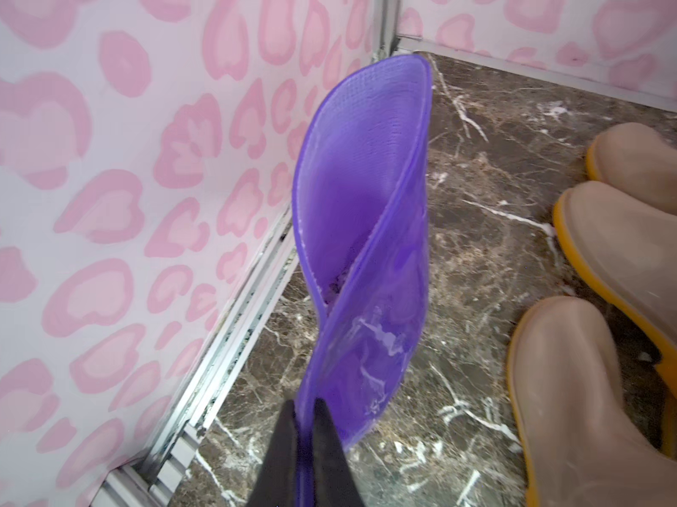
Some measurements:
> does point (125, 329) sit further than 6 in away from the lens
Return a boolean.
True
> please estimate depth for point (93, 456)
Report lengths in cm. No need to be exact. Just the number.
28
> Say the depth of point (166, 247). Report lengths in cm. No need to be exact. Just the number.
26
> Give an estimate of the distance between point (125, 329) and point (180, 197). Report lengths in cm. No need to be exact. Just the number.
13
